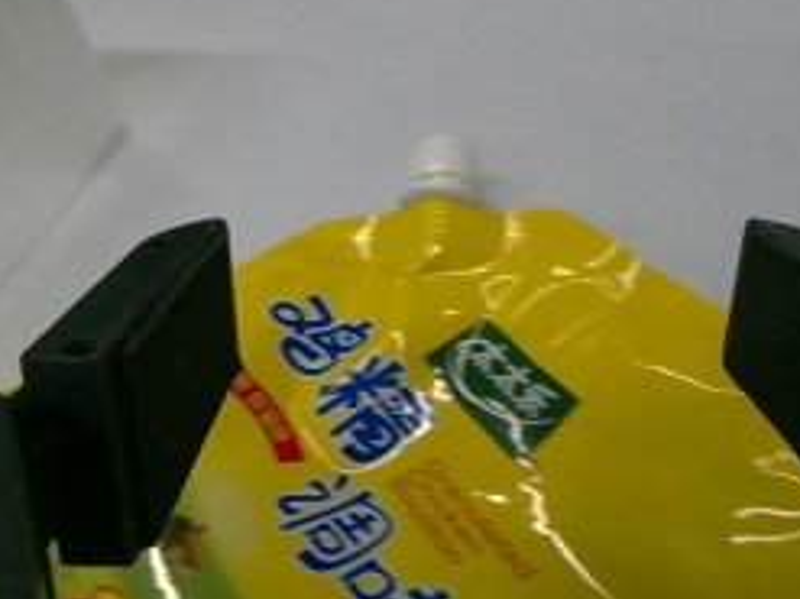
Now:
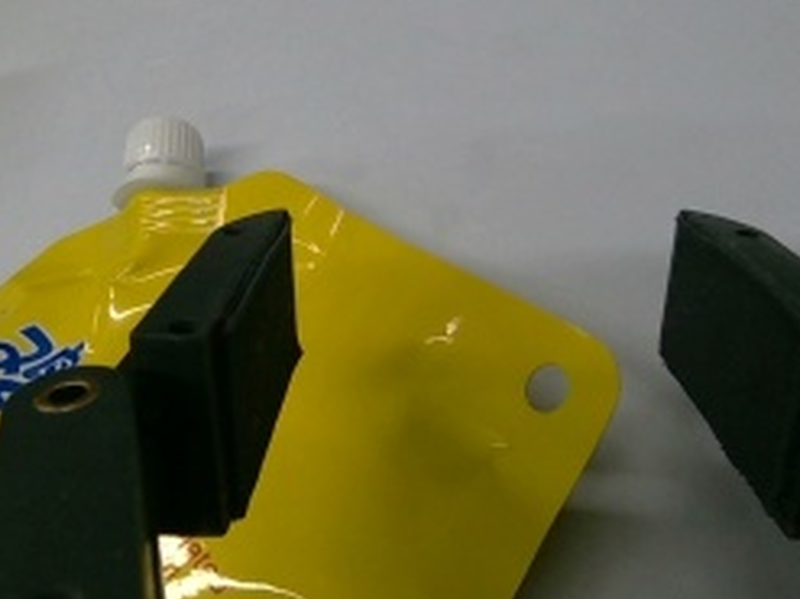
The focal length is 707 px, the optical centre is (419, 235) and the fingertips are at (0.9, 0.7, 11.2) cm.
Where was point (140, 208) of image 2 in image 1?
[427, 214]
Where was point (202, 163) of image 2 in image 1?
[480, 186]
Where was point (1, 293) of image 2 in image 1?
[277, 256]
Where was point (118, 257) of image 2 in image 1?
[405, 253]
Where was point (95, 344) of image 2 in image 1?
[385, 325]
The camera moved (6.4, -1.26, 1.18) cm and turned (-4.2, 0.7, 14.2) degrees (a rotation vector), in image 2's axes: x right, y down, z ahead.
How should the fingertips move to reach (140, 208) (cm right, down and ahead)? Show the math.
In image 1: (427, 214)
Lens distortion: small
Without the rotation = (427, 214) rotated by (4.2, -0.7, -14.2) degrees = (407, 162)
Parallax in x = 407 - 140 = 267 px
Pixels from centre = 407 - 419 = -12 px
Depth = (focal length * move right - pixels from centre * move ahead) / parallax = (707 * 6.4 - (-12) * 1.18) / 267 = (4524.8 - (-14.16)) / 267 = 4538.96 / 267 = 17.0 cm
Right of the camera = (x - centre x) * depth / focal length = (140 - 419) * 17.0 / 707 = -6.7 cm
Down from the camera = (y - centre y) * depth / focal length = (208 - 235) * 17.0 / 707 = -0.6 cm
From the fingertips = (right, down, depth) - fingertips = (-6.7, -0.6, 17.0) - (0.9, 0.7, 11.2) = (-7.6, -1.3, 5.8) cm
Would closing now pinch that exact spot? no
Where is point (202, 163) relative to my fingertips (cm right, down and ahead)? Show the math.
In image 1: (480, 186)
Lens distortion: small
Without the rotation = (480, 186) rotated by (4.2, -0.7, -14.2) degrees = (451, 122)
Parallax in x = 451 - 202 = 249 px
Pixels from centre = 451 - 419 = 32 px
Depth = (focal length * move right - pixels from centre * move ahead) / parallax = (707 * 6.4 - 32 * 1.18) / 249 = (4524.8 - 37.76) / 249 = 4487.04 / 249 = 18.0 cm
Right of the camera = (x - centre x) * depth / focal length = (202 - 419) * 18.0 / 707 = -5.5 cm
Down from the camera = (y - centre y) * depth / focal length = (163 - 235) * 18.0 / 707 = -1.8 cm
From the fingertips = (right, down, depth) - fingertips = (-5.5, -1.8, 18.0) - (0.9, 0.7, 11.2) = (-6.4, -2.5, 6.8) cm
Would closing now pinch that exact spot? no
